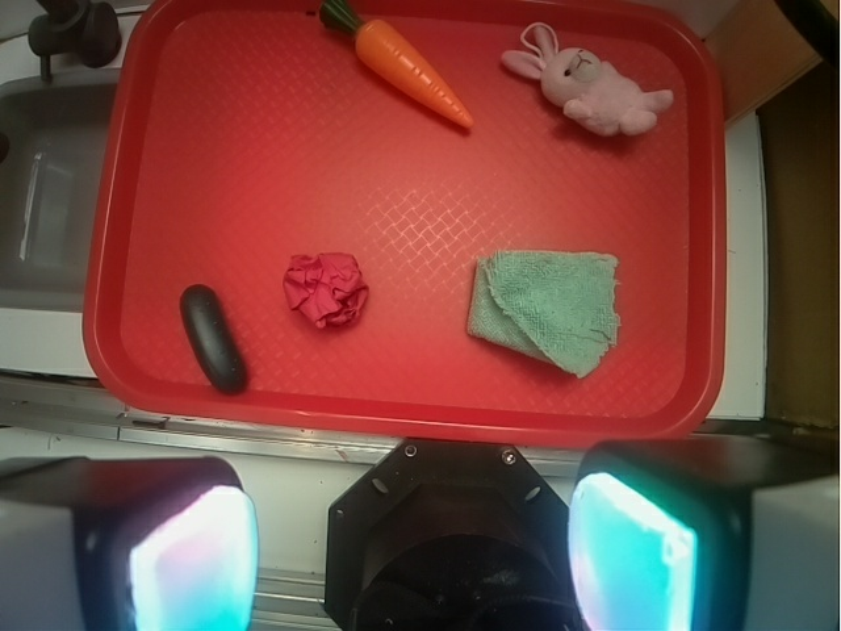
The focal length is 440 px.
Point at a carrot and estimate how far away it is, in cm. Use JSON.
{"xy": [405, 59], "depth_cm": 27.6}
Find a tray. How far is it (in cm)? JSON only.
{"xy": [146, 196], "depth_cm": 29.8}
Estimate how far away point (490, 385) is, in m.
0.287
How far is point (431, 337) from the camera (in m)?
0.289
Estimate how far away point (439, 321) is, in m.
0.289
